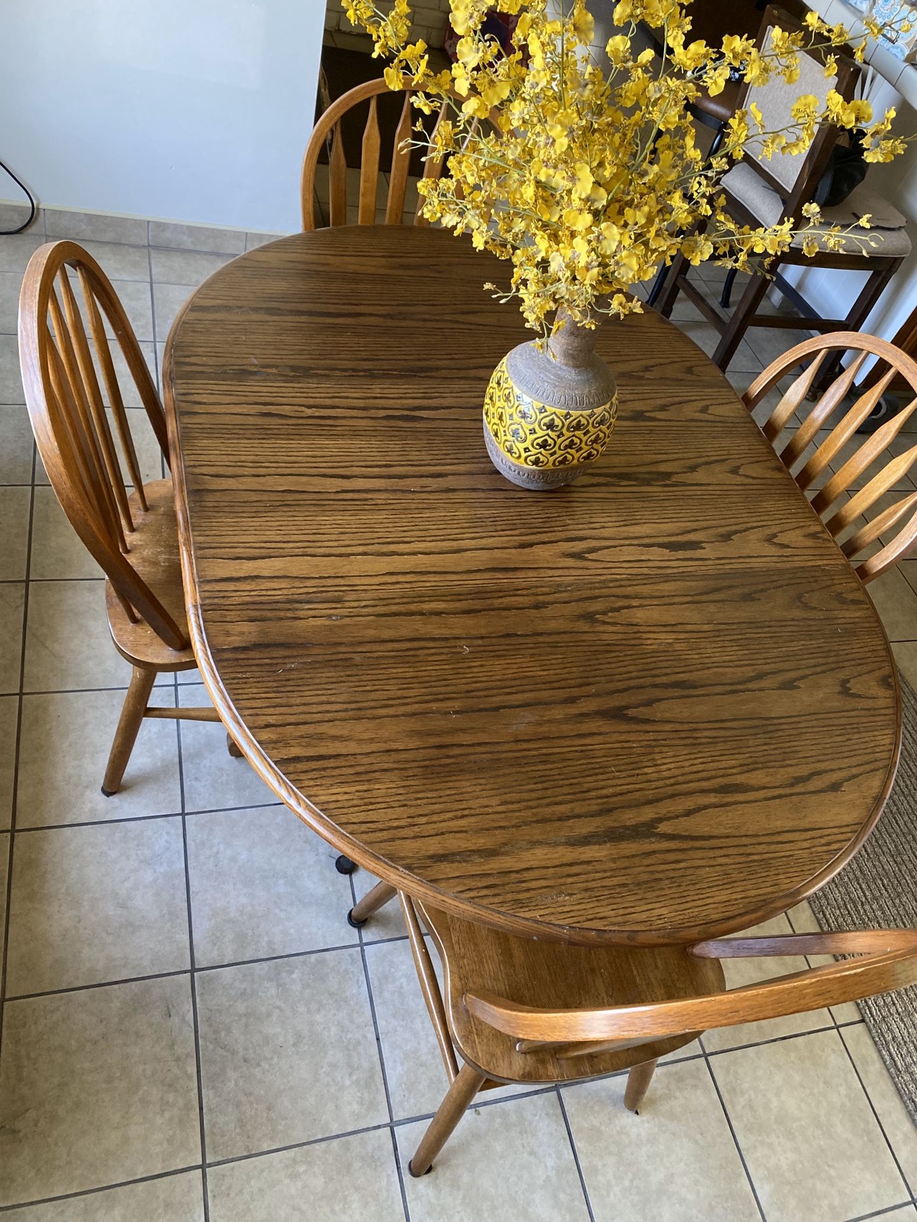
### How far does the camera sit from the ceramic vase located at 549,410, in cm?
190

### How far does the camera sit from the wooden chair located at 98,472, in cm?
205

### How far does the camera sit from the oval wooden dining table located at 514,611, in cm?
190

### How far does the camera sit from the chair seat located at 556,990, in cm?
191

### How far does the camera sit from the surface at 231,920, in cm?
243

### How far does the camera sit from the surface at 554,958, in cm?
194

